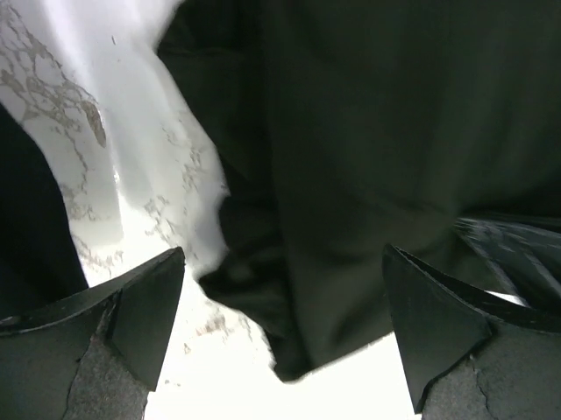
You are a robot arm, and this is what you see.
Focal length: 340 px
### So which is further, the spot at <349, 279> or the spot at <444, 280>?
spot at <349, 279>

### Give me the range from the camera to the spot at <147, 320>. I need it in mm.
109

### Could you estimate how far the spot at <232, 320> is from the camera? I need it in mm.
222

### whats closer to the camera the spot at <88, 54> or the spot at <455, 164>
spot at <88, 54>

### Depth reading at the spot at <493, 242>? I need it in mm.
210

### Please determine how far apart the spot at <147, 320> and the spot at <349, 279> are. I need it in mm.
118

